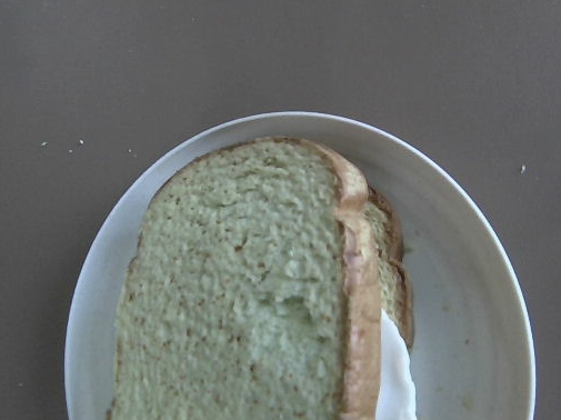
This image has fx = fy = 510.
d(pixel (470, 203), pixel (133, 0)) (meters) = 0.234
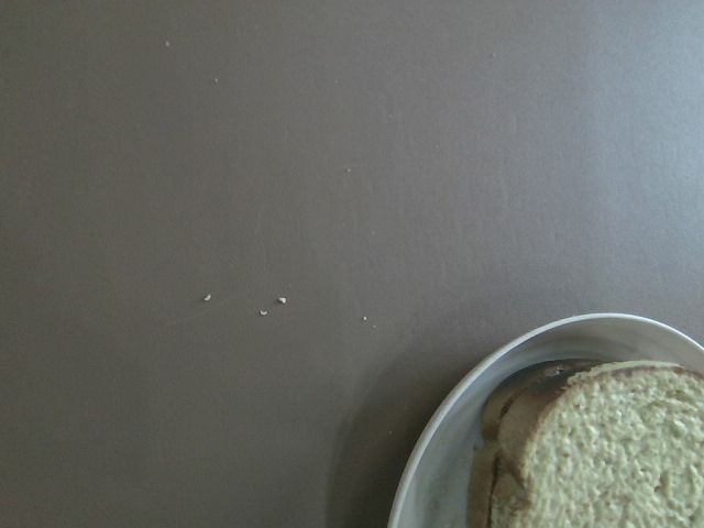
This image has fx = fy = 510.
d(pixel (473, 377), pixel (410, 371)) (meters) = 0.030
